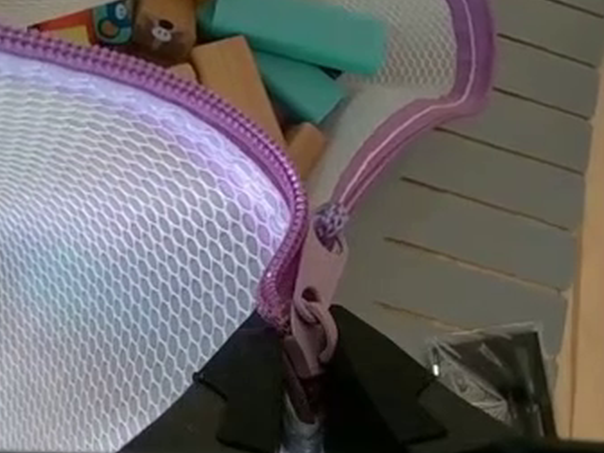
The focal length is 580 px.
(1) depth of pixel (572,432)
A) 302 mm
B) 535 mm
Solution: A) 302 mm
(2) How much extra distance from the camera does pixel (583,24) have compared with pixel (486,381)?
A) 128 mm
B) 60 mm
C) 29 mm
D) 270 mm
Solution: B) 60 mm
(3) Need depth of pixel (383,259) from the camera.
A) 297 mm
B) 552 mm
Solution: A) 297 mm
